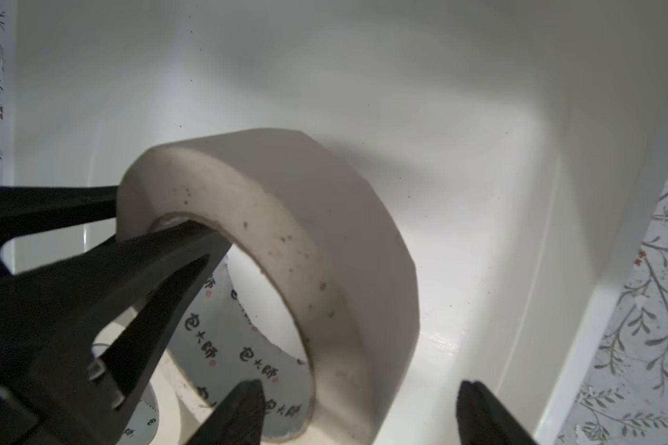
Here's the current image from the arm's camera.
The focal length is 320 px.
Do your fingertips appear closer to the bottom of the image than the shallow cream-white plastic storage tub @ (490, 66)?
Yes
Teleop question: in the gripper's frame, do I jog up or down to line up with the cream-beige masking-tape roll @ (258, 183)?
Up
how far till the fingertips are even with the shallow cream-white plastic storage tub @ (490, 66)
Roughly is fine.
16 centimeters
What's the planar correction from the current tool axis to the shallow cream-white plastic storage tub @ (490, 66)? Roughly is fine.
8 centimeters to the right, then 8 centimeters up
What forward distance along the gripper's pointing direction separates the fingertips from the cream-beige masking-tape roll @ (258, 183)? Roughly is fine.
2 centimeters
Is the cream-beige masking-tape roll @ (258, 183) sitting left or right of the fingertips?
Left
